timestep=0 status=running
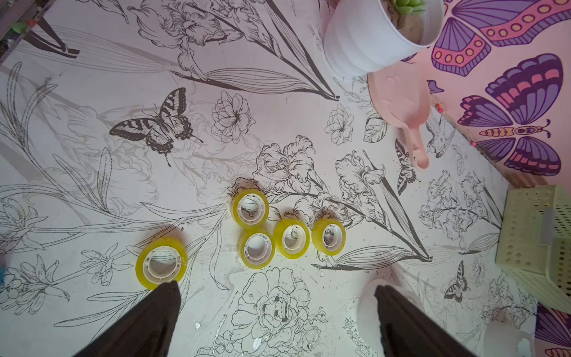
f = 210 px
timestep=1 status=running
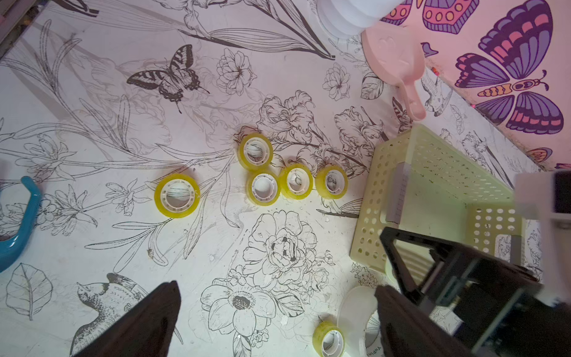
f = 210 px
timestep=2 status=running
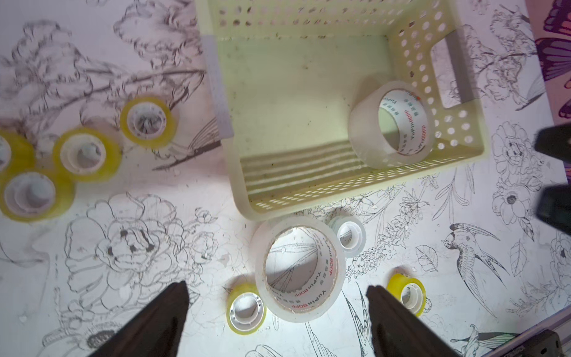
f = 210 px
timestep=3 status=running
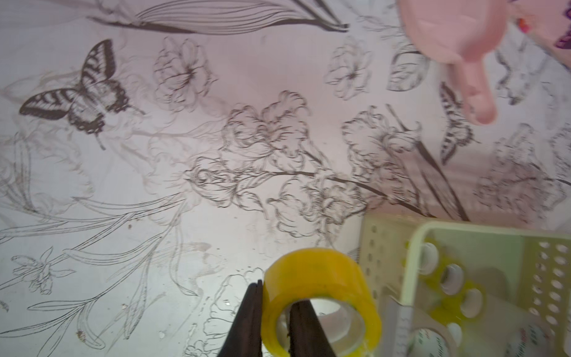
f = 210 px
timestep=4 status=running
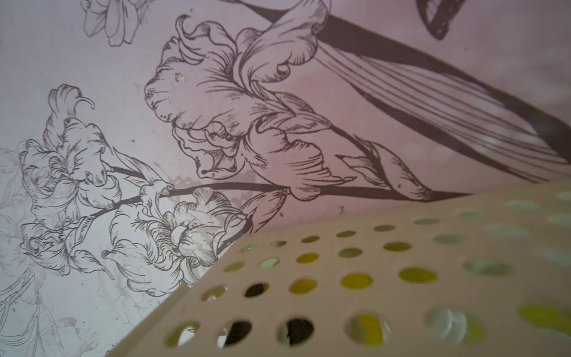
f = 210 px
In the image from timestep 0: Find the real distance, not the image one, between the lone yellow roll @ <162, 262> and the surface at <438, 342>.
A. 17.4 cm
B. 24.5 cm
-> B
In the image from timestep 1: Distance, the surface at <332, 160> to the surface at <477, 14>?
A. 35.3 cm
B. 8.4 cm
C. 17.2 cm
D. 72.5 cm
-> A
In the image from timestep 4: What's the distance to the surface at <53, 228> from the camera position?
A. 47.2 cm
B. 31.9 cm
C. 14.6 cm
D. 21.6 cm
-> C
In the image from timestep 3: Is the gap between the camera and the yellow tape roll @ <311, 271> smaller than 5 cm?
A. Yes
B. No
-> B
